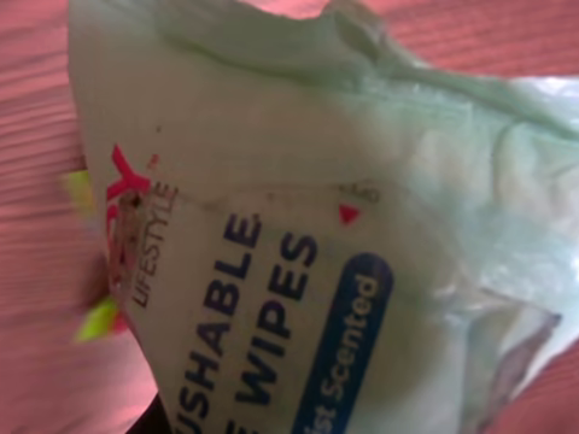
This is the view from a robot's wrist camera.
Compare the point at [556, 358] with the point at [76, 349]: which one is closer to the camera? the point at [76, 349]
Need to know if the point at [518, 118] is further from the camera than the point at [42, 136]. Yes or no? yes
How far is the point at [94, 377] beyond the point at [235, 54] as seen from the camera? roughly 4.0 centimeters
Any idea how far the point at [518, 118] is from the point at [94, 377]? roughly 36.1 centimeters
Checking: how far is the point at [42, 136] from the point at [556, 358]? roughly 45.6 centimeters
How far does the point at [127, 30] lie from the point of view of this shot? roughly 21.8 centimeters
